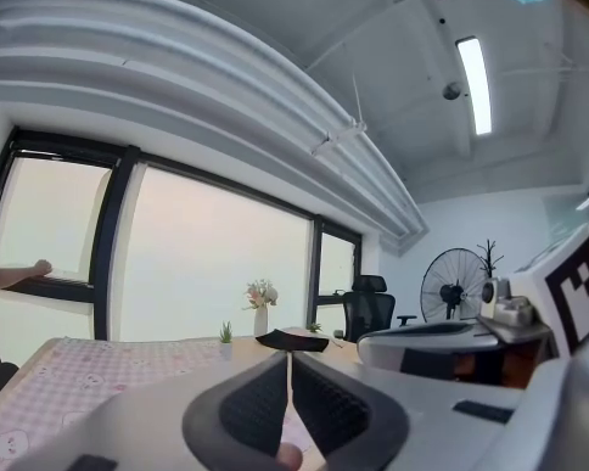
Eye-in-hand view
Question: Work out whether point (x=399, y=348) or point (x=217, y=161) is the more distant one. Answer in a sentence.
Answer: In terms of distance to the camera, between point (x=399, y=348) and point (x=217, y=161) the larger belongs to point (x=217, y=161).

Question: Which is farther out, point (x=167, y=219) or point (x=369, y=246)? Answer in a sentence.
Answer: Depth comparison of point (x=167, y=219) and point (x=369, y=246): the farther is point (x=369, y=246).

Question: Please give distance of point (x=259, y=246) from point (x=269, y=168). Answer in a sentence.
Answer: The estimated distance from point (x=269, y=168) to point (x=259, y=246) is 0.632 meters.

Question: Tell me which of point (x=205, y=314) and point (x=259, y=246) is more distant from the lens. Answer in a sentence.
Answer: Looking at point (x=205, y=314) and point (x=259, y=246), the one further back is point (x=259, y=246).

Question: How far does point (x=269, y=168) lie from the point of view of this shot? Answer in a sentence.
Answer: The camera depth at point (x=269, y=168) is 1.271 meters.

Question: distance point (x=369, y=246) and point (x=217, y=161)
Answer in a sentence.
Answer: Point (x=217, y=161) lies at a distance from point (x=369, y=246) of about 2.109 meters.

